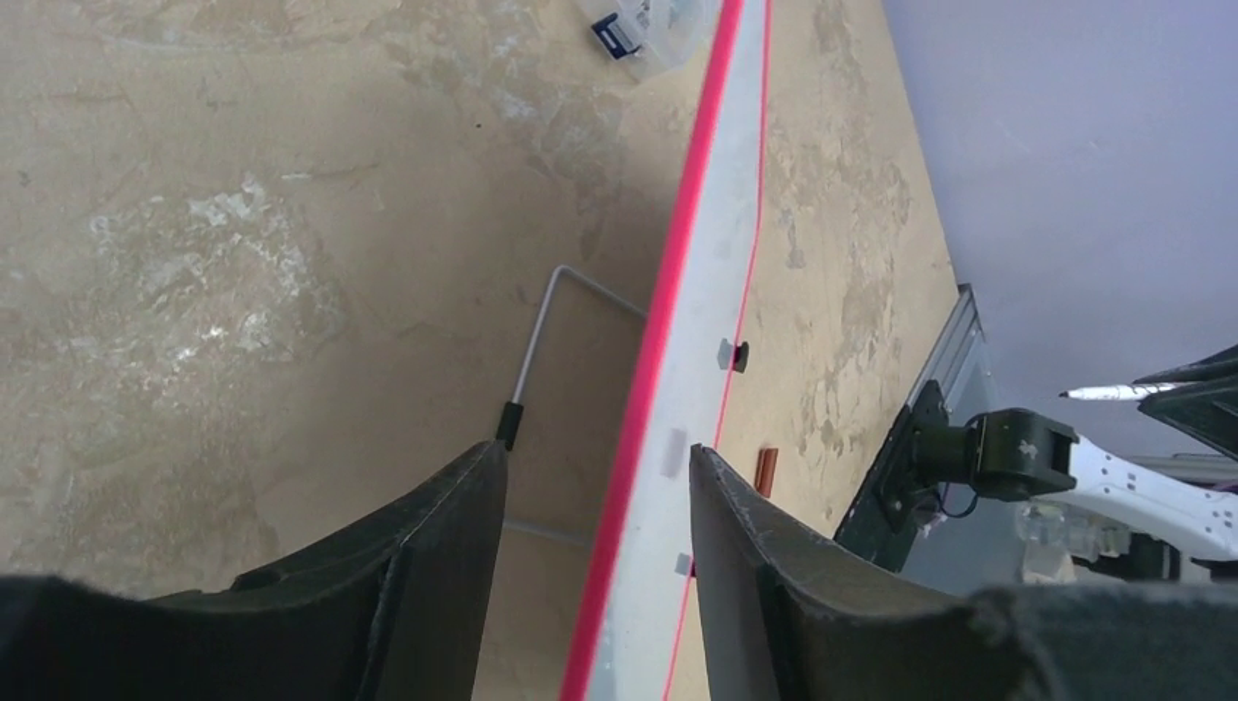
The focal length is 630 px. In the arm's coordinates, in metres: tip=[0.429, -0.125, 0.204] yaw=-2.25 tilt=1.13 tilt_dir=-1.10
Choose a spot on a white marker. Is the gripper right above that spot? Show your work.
White marker: pixel (1120, 393)
Spot straight below the gripper: (342, 446)
Offset right in the image ~ 0.396 m
Offset up in the image ~ 0.033 m
Image right, in the arm's axes = (cos(yaw), sin(yaw)) = (cos(-2.25), sin(-2.25)) = (-0.628, -0.778)
Image up, in the arm's axes = (-sin(yaw), cos(yaw)) = (0.778, -0.628)
Move = offset right * image right + offset up * image up = 0.396 * (-0.628, -0.778) + 0.033 * (0.778, -0.628) = (-0.223, -0.329) m
Goal = tip + move = (0.429, -0.125) + (-0.223, -0.329) = (0.206, -0.454) m
Distance to move = sqrt((-0.223)**2 + (-0.329)**2) = 0.397 m
Lined up (within 0.02 m)? 0.397 >= 0.02, so no
